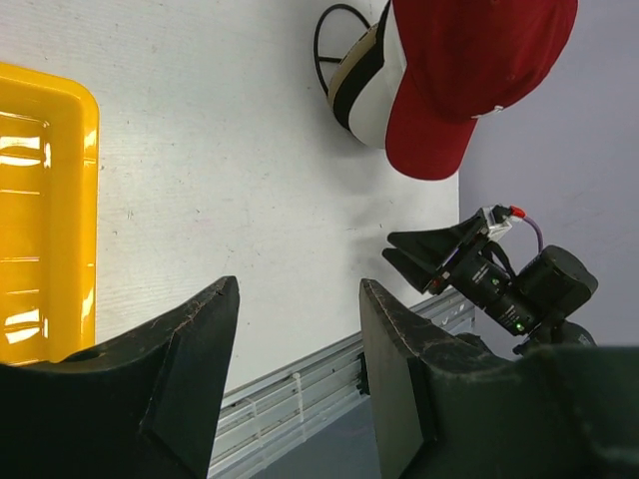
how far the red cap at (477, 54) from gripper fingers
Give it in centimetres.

29 centimeters

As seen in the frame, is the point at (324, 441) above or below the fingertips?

below

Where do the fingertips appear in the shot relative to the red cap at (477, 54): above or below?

below

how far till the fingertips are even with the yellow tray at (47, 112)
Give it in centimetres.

16 centimeters

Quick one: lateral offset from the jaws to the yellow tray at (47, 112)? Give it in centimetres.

18 centimeters left

